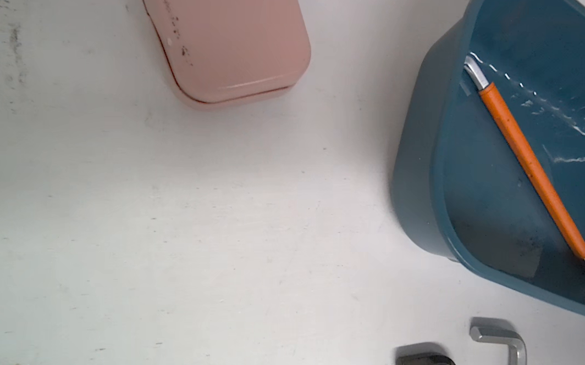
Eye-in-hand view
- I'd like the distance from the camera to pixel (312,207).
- The camera is 22.4 centimeters from pixel (312,207).
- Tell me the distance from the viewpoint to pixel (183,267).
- Estimated at 20.2 centimeters.
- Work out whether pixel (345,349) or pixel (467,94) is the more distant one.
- Pixel (467,94), it's more distant.
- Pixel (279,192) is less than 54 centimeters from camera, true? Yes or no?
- yes
